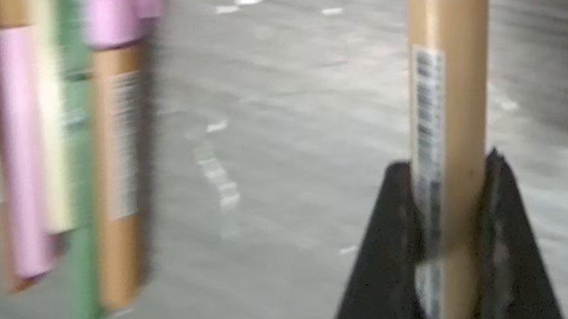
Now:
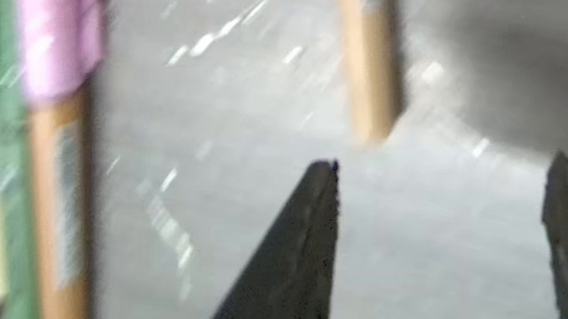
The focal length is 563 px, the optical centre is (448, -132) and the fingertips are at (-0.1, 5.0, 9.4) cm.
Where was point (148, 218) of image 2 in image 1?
[197, 163]
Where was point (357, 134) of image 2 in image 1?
[392, 94]
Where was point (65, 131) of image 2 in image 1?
[125, 79]
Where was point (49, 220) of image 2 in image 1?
[109, 161]
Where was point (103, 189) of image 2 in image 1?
[157, 135]
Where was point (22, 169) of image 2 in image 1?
[86, 112]
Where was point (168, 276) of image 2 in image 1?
[212, 217]
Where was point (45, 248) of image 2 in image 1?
[105, 187]
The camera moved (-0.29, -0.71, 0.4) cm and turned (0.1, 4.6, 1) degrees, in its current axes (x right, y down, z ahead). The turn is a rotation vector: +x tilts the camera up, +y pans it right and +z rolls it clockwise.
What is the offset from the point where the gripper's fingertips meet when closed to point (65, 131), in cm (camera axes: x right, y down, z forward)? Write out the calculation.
Same point in image 1: (125, 79)
Lens distortion: small, but non-square pixels can throw off triangulation
Depth ≈ 14.9 cm
Right of the camera ≈ -10.1 cm
Down from the camera ≈ 6.5 cm
From the fingertips = (right, down, depth) − fingertips = (-10.1, 6.5, 14.9) − (-0.1, 5.0, 9.4) = (-10.0, 1.5, 5.5) cm
Between the fingers? no
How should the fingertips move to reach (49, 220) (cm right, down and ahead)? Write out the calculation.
Same point in image 1: (109, 161)
Lens distortion: small
Without the rotation = (109, 161) rotated by (-0.1, -4.6, -1) degrees = (49, 185)
Shift in y = 185 − 220 = -35 px
Pixels from centre = 185 − (-132) = 317 px
Depth = (focal length × move down − pixels from centre × move ahead) / shift = (563 × (-0.71) − 317 × 0.4) / (-35) = (-399.73 − 126.8) / (-35) = -526.53 / (-35) = 15.0 cm
Right of the camera ≈ -10.6 cm
Down from the camera ≈ 8.8 cm
From the fingertips = (right, down, depth) − fingertips = (-10.6, 8.8, 15.0) − (-0.1, 5.0, 9.4) = (-10.5, 3.8, 5.6) cm
Between the fingers? no
